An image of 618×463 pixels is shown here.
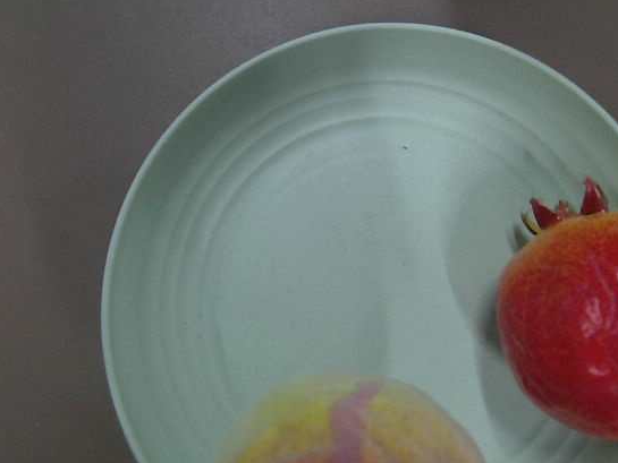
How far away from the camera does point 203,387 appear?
0.20 meters

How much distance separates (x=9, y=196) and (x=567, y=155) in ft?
0.77

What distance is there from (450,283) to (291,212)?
7.1 centimetres

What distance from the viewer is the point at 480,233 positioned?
8.55 inches

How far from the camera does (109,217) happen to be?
0.22 m

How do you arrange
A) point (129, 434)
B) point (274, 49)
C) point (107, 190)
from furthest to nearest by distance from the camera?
point (107, 190)
point (274, 49)
point (129, 434)

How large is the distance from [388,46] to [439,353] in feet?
0.41

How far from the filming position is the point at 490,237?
0.711ft

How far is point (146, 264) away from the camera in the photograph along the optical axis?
196mm

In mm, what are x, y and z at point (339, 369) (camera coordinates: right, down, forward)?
(12, 55, 209)

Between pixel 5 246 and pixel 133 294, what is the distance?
7.1cm

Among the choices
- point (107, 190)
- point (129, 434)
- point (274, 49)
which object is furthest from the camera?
point (107, 190)

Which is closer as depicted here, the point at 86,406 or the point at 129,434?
the point at 129,434

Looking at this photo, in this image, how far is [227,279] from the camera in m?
0.21

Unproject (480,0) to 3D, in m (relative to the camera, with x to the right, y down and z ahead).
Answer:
(0.077, -0.104, 0.234)

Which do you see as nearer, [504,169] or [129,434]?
[129,434]

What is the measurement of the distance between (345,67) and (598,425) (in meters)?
0.15

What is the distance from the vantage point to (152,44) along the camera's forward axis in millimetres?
229

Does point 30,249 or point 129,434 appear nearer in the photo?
point 129,434

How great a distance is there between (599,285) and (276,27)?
165mm

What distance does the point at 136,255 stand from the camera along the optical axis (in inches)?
7.60

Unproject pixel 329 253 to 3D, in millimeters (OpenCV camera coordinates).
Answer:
(8, 9, 215)

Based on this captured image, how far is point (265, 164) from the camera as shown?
21.4 centimetres
